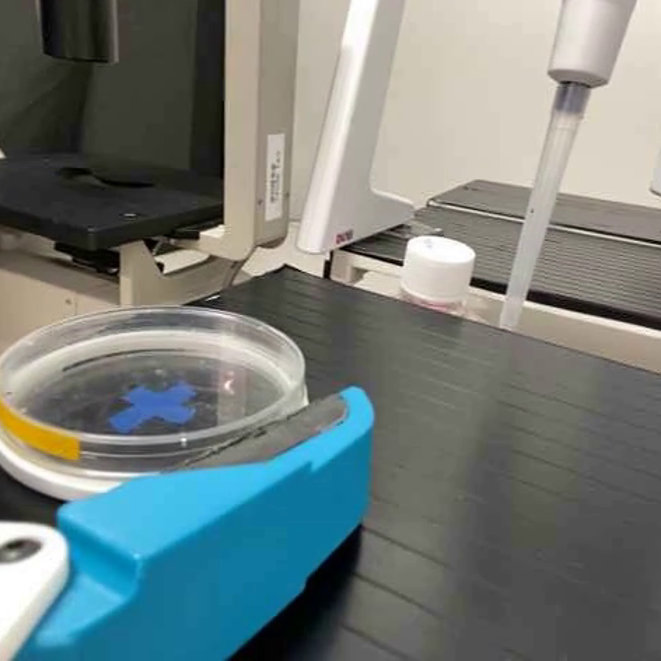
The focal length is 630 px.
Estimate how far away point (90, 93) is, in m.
0.873
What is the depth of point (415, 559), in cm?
16.7
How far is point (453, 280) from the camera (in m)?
0.353
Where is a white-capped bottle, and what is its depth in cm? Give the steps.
Position in the image: (436, 266)
Edge pixels: (402, 264), (469, 280)
Span in the image = √((469 - 402)² + (280 - 264)²) = 69 px
Real span ≈ 3.9 cm
Distance = focal length × real span / span in the image = 630 × 3.9 / 69 = 35.6 cm
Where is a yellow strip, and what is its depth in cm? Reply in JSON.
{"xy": [34, 430], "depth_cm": 17.4}
